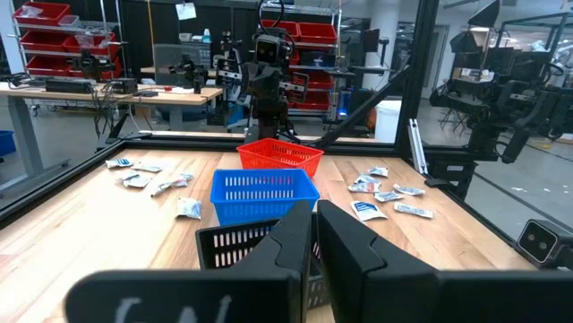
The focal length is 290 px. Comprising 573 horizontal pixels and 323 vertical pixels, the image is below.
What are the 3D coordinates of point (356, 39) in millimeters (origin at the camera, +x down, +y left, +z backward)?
(-1322, -717, -3054)

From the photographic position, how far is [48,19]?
2577mm

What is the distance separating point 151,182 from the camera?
22.58 inches

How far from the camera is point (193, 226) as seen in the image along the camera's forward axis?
0.44 metres

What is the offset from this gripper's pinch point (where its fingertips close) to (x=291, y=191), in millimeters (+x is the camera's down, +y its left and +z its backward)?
(28, 6, -391)

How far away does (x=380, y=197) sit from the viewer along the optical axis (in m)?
0.54

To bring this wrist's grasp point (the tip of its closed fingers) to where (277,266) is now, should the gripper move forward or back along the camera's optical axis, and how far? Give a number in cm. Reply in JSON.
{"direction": "back", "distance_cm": 5.1}

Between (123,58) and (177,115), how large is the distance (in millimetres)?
1381

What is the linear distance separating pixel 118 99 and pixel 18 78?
77.6 cm

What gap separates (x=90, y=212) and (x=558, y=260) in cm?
66.4

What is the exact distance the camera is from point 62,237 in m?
0.40

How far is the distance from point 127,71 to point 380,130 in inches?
118.35

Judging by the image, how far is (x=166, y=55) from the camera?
2.35 meters

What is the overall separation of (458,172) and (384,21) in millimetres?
2809

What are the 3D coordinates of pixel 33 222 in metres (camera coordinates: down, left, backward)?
(0.086, 0.379, -0.425)

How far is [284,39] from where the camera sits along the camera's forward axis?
1.893ft

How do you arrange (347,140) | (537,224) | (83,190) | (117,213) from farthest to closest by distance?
(347,140), (83,190), (117,213), (537,224)

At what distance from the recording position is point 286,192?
501 mm

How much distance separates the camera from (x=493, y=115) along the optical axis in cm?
68.1

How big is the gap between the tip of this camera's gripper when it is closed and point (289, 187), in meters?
0.39

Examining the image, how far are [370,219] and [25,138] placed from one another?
2.39 m

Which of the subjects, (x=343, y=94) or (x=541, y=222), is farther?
(x=343, y=94)

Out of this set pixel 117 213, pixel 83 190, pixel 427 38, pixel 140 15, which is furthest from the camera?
pixel 140 15

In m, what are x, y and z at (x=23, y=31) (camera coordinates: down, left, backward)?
(-1.179, 2.368, -2.567)

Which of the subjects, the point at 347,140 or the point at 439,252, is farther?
the point at 347,140

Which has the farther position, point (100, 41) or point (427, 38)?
point (100, 41)

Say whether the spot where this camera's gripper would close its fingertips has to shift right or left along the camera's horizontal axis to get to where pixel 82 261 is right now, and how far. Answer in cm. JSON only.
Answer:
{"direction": "left", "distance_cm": 26.5}
